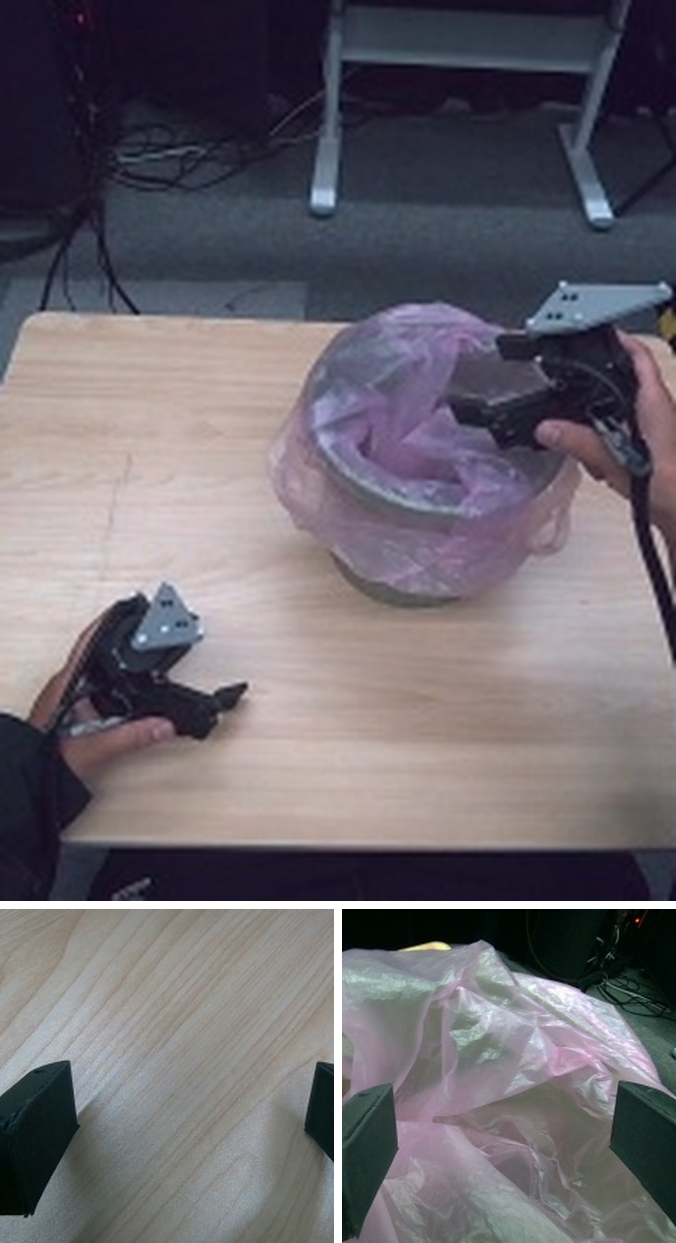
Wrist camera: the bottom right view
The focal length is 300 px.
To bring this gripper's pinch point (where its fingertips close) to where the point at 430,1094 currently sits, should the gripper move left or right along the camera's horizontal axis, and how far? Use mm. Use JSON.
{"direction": "left", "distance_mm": 36}

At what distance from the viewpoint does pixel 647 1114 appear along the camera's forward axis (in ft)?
0.276

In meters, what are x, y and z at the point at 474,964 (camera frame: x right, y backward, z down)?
(-0.016, -0.141, -0.053)

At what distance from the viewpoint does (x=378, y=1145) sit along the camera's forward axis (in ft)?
0.255

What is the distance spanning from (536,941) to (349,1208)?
162.1 centimetres

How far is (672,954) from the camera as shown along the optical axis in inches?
63.28

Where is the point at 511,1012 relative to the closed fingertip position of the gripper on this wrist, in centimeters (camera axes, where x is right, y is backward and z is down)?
(0.4, -2.5, -3.5)

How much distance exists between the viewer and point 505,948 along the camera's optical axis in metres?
1.600

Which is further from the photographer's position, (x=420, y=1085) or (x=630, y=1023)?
(x=630, y=1023)

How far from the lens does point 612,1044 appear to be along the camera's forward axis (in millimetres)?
150

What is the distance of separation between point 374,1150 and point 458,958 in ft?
0.324

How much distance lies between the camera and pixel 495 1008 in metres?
0.135

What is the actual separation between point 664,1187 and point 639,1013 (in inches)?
71.46

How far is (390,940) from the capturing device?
1.324 m

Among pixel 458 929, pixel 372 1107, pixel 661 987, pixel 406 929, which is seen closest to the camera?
pixel 372 1107

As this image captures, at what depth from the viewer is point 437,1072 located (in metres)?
0.141

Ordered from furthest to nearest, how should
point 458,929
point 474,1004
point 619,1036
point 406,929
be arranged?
point 458,929 > point 406,929 > point 619,1036 > point 474,1004

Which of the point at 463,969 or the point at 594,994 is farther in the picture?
the point at 594,994

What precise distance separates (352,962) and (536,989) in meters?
0.089

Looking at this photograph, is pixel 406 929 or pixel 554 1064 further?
pixel 406 929

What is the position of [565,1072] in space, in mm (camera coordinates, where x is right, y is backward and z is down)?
(25, -142, -2)

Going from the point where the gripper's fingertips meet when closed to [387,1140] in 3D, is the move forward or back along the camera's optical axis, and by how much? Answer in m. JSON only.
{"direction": "back", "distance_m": 0.029}

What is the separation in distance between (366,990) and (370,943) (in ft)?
4.572

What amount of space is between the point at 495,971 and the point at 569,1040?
0.049 metres

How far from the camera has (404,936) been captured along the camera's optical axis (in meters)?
1.355

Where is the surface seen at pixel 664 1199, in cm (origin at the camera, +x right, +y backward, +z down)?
(3.8, -7.9, 3.0)

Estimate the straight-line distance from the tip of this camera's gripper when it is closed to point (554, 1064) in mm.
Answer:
37
